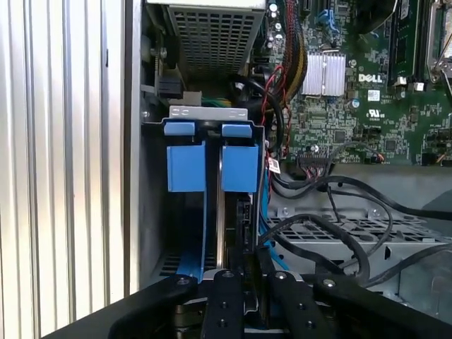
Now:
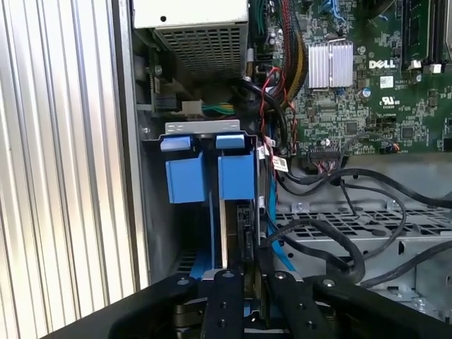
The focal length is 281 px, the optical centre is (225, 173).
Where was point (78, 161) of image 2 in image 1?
[54, 151]
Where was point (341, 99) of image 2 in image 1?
[331, 108]
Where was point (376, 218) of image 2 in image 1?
[360, 225]
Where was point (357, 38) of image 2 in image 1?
[348, 51]
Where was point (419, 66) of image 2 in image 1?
[404, 82]
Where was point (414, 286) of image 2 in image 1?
[397, 291]
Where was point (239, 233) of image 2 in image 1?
[238, 228]
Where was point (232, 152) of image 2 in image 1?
[236, 142]
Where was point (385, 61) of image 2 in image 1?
[373, 76]
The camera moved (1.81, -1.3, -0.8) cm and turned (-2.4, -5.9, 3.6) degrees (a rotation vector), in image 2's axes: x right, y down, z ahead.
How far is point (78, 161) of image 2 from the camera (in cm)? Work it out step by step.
Match in image 1: (54, 151)
Lens distortion: small
Without the rotation = (54, 151) rotated by (2.4, 5.9, -3.6) degrees = (90, 150)
Disparity in x = 90 − 78 = 12 px
Pixels from centre = 90 − 225 = -135 px
Depth = (focal length × move right − pixels from centre × move ahead) / disparity = (281 × 1.81 − (-135) × (-0.8)) / 12 = (508.61 − 108) / 12 = 400.61 / 12 = 33.4 cm
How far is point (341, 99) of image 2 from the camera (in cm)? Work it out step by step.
Match in image 1: (331, 108)
Lens distortion: small
Without the rotation = (331, 108) rotated by (2.4, 5.9, -3.6) degrees = (362, 84)
Disparity in x = 362 − 341 = 21 px
Pixels from centre = 362 − 225 = 137 px
Depth = (focal length × move right − pixels from centre × move ahead) / disparity = (281 × 1.81 − 137 × (-0.8)) / 21 = (508.61 − (-109.6)) / 21 = 618.21 / 21 = 29.4 cm
